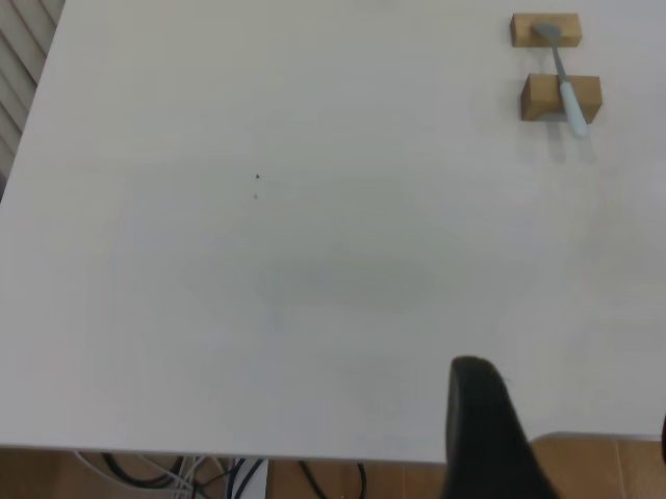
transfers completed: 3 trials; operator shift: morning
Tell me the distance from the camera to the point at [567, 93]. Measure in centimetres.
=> 54.2 cm
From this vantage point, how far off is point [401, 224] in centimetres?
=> 53.4 cm
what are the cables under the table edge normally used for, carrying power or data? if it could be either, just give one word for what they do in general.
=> connecting
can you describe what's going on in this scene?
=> a mostly empty white table is seen from above, with a small grey utensil with a pale handle resting across two wooden blocks near the top right. a dark gripper finger pokes in from the bottom, and some cables hang below the table's edge.
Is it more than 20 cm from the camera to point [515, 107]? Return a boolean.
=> true
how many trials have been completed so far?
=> 3 trials have been completed so far.
